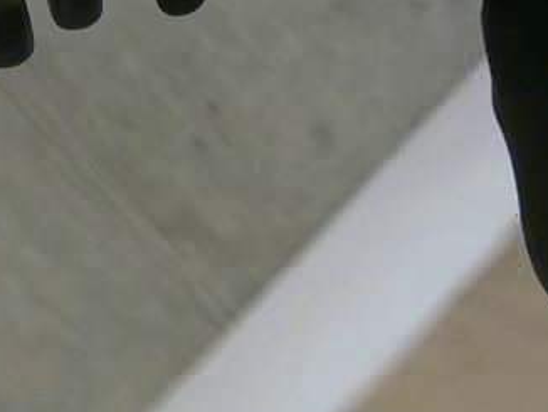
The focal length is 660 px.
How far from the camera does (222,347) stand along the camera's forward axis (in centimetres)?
60.8

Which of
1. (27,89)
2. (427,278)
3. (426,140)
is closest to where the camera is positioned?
(427,278)

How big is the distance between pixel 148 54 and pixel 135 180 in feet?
0.40

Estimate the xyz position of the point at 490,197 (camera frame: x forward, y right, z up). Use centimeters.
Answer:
(50.7, 15.7, 0.5)

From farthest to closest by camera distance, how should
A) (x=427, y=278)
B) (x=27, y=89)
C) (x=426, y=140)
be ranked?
(x=426, y=140)
(x=27, y=89)
(x=427, y=278)

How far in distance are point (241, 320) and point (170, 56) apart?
0.26 metres

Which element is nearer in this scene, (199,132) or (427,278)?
(427,278)

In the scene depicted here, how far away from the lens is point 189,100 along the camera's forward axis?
645mm

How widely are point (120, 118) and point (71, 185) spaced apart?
0.08 meters

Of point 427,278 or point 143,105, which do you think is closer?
point 427,278

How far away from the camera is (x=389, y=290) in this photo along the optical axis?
0.49 meters

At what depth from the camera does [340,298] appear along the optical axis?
1.756 ft

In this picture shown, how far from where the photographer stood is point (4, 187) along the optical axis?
1.834 ft

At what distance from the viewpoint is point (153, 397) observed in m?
0.59

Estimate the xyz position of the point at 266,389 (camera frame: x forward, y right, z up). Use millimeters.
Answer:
(487, -6, -137)

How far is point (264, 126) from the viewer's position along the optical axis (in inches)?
26.66

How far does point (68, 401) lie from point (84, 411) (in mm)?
18

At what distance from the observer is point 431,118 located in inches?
29.50

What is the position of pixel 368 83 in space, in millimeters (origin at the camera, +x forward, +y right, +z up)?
(736, 100, 131)

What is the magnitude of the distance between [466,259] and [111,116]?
1.118ft

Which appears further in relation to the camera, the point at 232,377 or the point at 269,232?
the point at 269,232

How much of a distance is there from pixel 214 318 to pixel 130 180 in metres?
0.15

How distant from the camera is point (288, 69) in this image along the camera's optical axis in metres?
0.70
